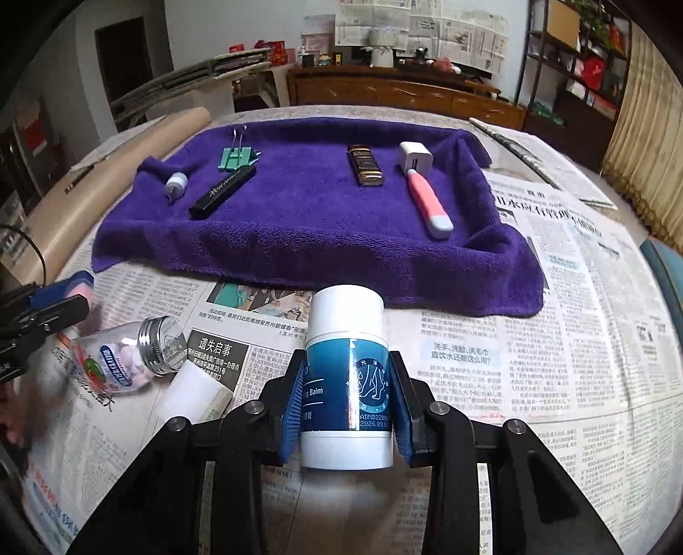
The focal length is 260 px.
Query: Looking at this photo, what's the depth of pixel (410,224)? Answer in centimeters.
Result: 18.6 centimeters
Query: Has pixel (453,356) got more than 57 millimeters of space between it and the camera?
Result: yes
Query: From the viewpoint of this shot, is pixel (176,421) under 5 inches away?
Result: yes
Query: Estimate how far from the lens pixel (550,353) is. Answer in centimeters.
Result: 12.6 centimeters
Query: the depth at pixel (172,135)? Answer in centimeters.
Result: 34.3 centimeters
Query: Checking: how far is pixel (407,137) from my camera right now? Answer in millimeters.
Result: 252 millimeters
